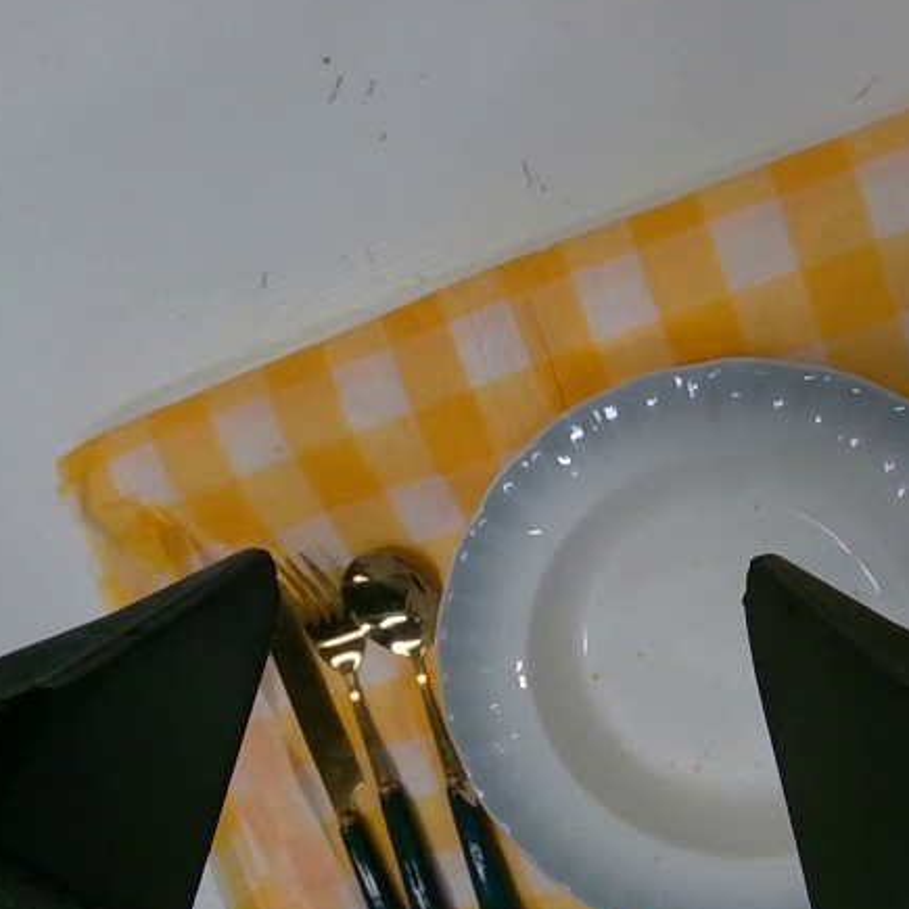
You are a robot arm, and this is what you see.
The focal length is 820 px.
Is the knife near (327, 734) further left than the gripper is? Yes
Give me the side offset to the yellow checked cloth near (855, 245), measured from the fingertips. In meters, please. Approximately 0.111 meters to the right.
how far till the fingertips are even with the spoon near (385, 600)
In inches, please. Roughly 3.2 inches.
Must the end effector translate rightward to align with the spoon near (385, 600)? No
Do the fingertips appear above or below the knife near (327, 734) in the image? In the image, the fingertips are above the knife near (327, 734).
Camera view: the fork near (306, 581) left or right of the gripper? Looks like left.
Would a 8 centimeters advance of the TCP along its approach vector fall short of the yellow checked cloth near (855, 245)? Yes
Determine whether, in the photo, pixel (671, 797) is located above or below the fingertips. Pixel (671, 797) appears below the fingertips in the photo.
